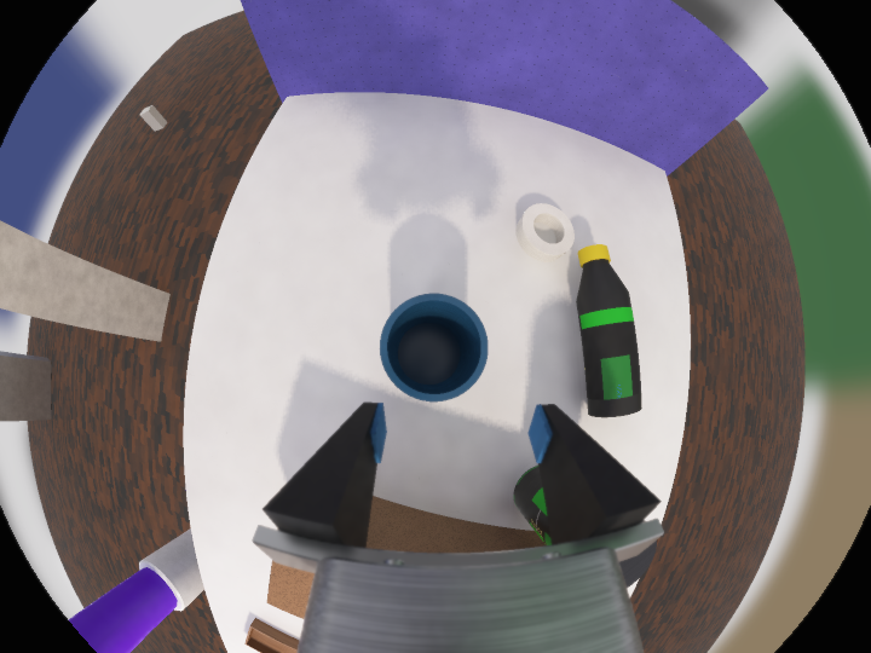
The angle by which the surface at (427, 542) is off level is 90 degrees.
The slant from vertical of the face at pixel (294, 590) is 90 degrees.
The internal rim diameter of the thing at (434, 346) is 54 millimetres.
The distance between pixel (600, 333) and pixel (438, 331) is 134 millimetres.
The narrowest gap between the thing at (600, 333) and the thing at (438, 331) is 101 millimetres.
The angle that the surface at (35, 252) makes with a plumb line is 0 degrees.
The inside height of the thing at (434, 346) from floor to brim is 71 millimetres.
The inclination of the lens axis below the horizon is 81 degrees.
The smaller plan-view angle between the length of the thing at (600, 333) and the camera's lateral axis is 85 degrees.
